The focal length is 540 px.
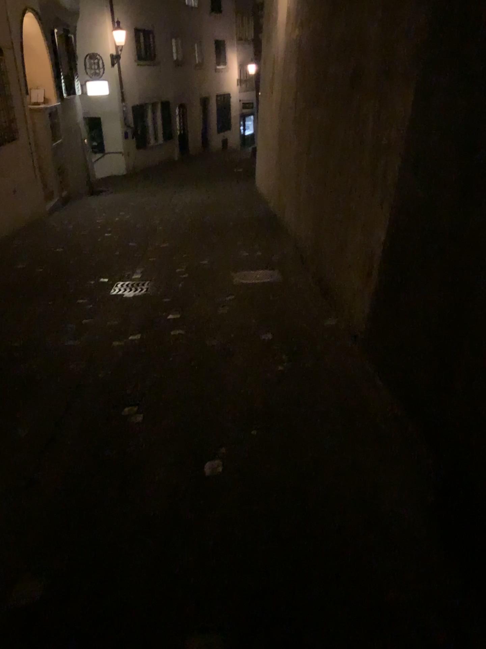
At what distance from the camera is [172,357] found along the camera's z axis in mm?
3545

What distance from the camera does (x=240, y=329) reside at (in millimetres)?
3977

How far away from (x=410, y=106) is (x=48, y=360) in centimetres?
267

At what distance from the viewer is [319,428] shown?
2576mm

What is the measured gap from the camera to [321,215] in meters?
4.68

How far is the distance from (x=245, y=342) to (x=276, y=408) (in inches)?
38.8

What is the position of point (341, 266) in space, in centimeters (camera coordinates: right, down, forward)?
(73, -38, 394)

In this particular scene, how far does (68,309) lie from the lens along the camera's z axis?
460 centimetres

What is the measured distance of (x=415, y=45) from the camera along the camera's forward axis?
2.33 m

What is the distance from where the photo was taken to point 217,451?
2441mm

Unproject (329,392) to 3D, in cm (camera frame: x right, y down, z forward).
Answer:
(47, 41, 292)

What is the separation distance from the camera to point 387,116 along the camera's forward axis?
2.79 m

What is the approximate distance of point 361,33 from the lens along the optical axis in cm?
328

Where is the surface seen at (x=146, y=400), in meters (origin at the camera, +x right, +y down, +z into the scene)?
(-0.53, 0.46, 2.98)
